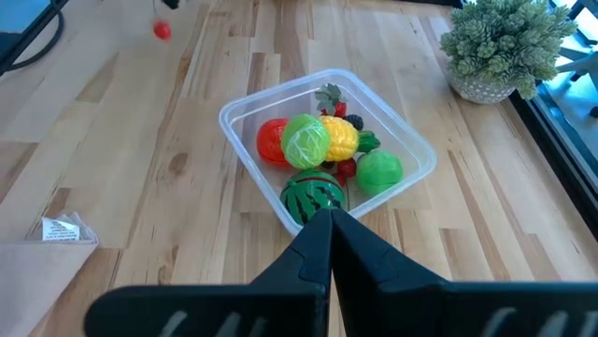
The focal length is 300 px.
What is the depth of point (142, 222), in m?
0.311
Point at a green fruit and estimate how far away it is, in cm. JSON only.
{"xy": [306, 137], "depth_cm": 28.4}
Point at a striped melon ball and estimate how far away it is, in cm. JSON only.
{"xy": [312, 193], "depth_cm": 27.5}
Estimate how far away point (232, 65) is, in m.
0.485
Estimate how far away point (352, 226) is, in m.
0.088
